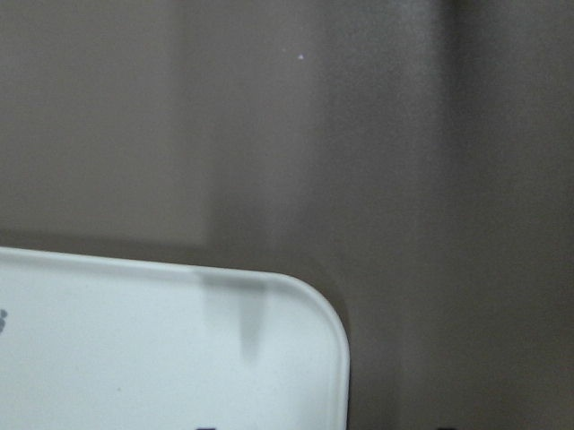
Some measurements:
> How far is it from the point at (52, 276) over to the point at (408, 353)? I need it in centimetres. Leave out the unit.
18.6
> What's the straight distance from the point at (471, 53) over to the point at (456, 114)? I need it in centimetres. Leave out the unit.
2.6
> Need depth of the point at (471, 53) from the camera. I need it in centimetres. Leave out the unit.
17.2
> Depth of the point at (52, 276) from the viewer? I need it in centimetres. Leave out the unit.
22.4
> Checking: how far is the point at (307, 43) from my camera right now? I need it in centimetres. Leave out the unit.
19.0
